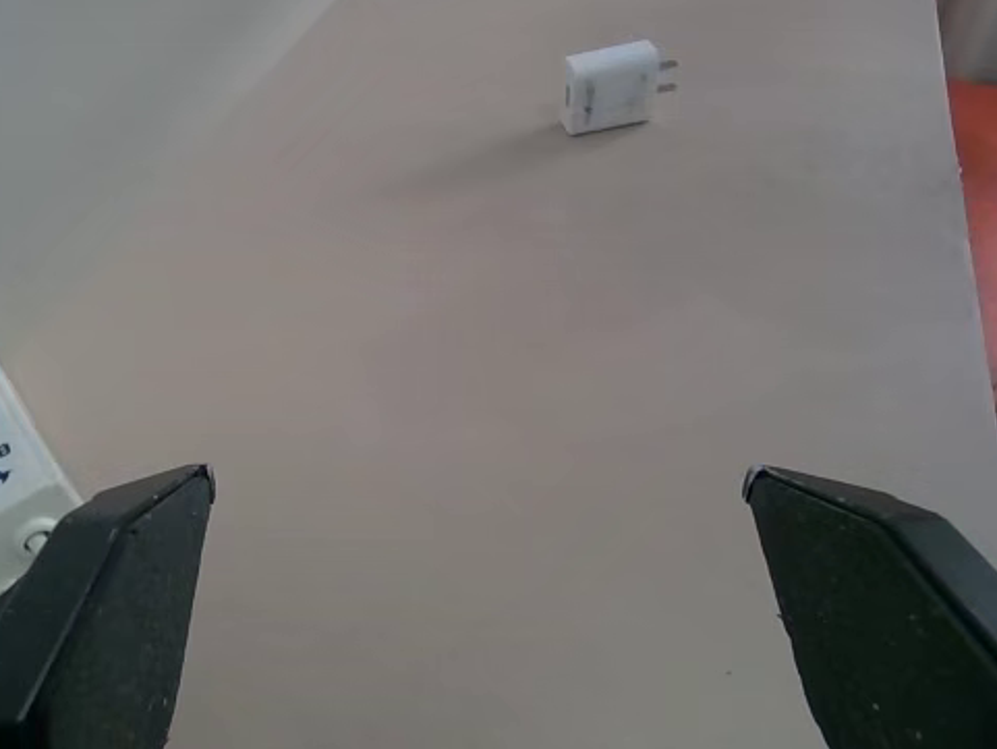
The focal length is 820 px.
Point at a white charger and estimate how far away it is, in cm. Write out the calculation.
Location: (614, 81)
Edges: (610, 48), (625, 125)
Size in the image = sqrt((625 - 610)^2 + (125 - 48)^2) = 78 px
Actual size ≈ 3.9 cm
Distance = focal length * actual size / size in the image = 820 * 3.9 / 78 = 41.0 cm
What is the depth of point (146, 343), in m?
0.356
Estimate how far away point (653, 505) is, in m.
0.276
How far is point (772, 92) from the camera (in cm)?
43.6
